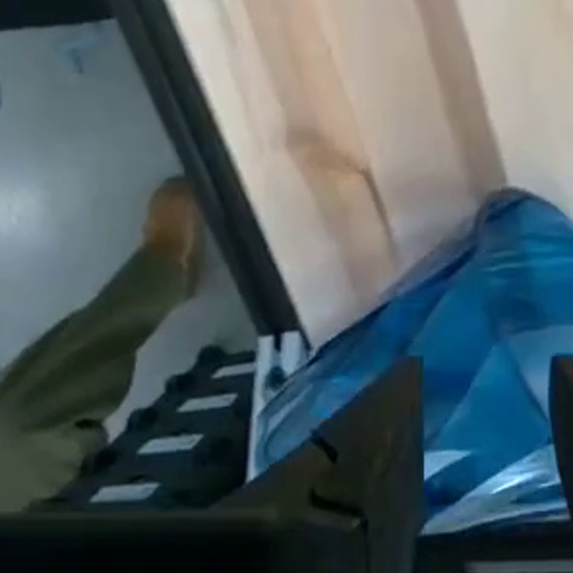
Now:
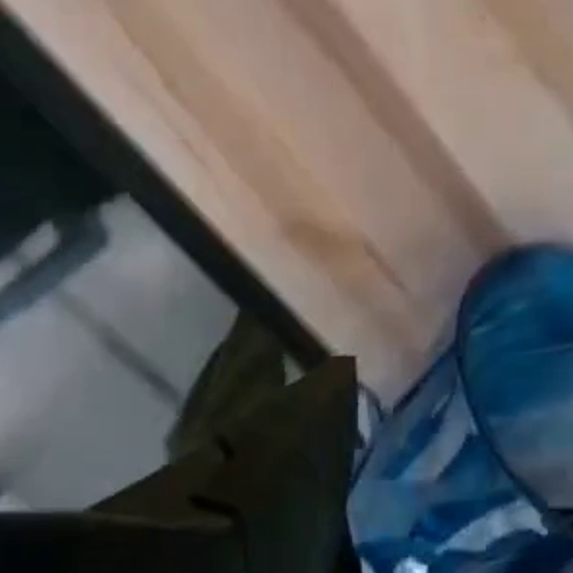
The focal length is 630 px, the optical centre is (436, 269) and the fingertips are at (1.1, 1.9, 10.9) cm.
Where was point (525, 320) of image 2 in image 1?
[493, 283]
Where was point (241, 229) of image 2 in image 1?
[240, 122]
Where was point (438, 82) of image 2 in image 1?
[501, 27]
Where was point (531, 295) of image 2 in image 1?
[505, 259]
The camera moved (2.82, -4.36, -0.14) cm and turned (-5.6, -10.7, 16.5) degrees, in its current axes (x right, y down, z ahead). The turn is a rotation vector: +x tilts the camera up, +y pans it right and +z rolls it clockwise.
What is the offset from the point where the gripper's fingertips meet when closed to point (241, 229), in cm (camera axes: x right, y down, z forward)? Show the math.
Match in image 1: (240, 122)
Lens distortion: small
Without the rotation = (240, 122) rotated by (5.6, 10.7, -16.5) degrees = (318, 109)
Parallax in y = 109 - 229 = -120 px
Pixels from centre = 109 - 269 = -160 px
Depth = (focal length * move down - pixels from centre * move ahead) / parallax = (630 * (-4.36) - (-160) * (-0.14)) / (-120) = (-2746.8 - 22.4) / (-120) = -2769.2 / (-120) = 23.1 cm
Right of the camera = (x - centre x) * depth / focal length = (241 - 436) * 23.1 / 630 = -7.2 cm
Down from the camera = (y - centre y) * depth / focal length = (229 - 269) * 23.1 / 630 = -1.5 cm
Offset = (right, down, depth) - fingertips = (-7.2, -1.5, 23.1) - (1.1, 1.9, 10.9) = (-8.3, -3.4, 12.2) cm
Between the fingers? no
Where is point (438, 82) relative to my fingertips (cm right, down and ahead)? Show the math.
Match in image 1: (501, 27)
Lens distortion: small
Without the rotation = (501, 27) rotated by (5.6, 10.7, -16.5) degrees = (540, -81)
Parallax in y = -81 - 82 = -163 px
Pixels from centre = -81 - 269 = -350 px
Depth = (focal length * move down - pixels from centre * move ahead) / parallax = (630 * (-4.36) - (-350) * (-0.14)) / (-163) = (-2746.8 - 49) / (-163) = -2795.8 / (-163) = 17.2 cm
Right of the camera = (x - centre x) * depth / focal length = (438 - 436) * 17.2 / 630 = 0.1 cm
Down from the camera = (y - centre y) * depth / focal length = (82 - 269) * 17.2 / 630 = -5.1 cm
Offset = (right, down, depth) - fingertips = (0.1, -5.1, 17.2) - (1.1, 1.9, 10.9) = (-1.0, -7.0, 6.3) cm
Between the fingers? no
